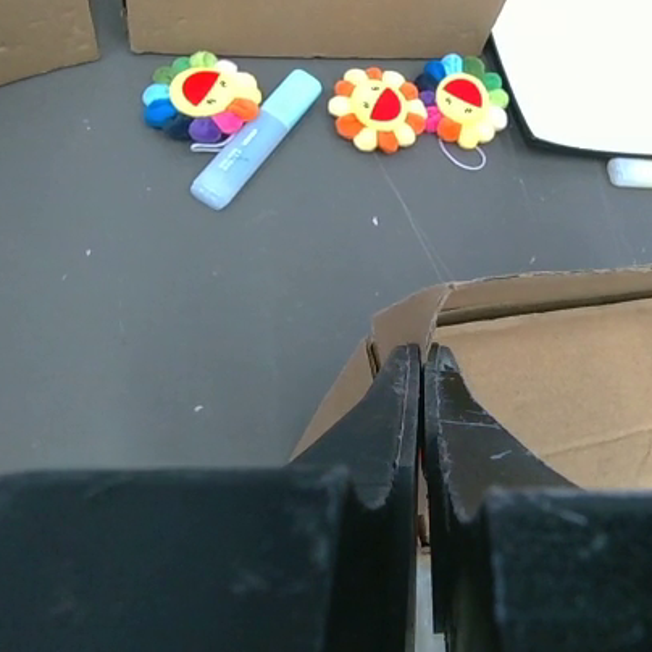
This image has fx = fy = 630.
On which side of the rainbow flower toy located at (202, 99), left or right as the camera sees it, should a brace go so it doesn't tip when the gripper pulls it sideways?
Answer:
right
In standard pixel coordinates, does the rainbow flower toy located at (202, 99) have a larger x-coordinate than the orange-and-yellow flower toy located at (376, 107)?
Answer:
no
